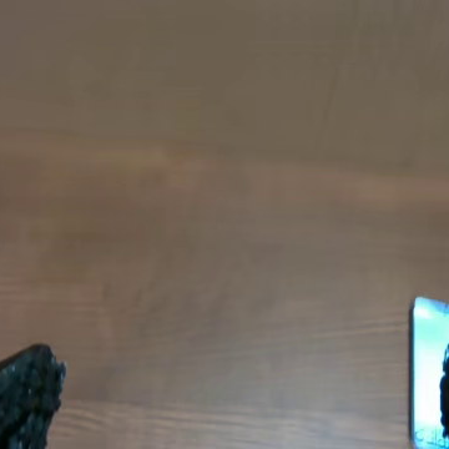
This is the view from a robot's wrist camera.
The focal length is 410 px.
L/R of the phone w.r.t. gripper: Right.
remaining gripper advance to the phone: 0.287 meters.
